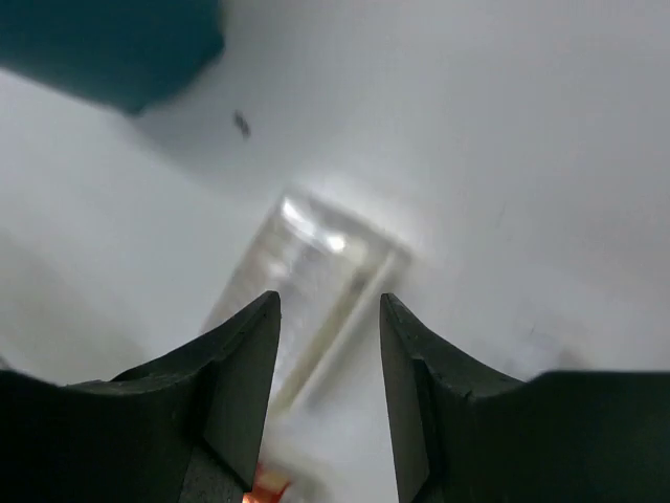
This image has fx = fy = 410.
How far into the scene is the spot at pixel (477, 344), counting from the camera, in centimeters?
Approx. 31.3 cm.
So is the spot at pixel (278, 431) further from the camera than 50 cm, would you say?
No.
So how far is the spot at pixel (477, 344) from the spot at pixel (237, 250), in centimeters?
Approx. 23.4 cm.
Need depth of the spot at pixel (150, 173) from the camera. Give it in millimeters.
Approx. 450 mm.
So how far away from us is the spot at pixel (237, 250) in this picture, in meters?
Approx. 0.398 m.
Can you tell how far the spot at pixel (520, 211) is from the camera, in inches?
Approx. 12.3 in.
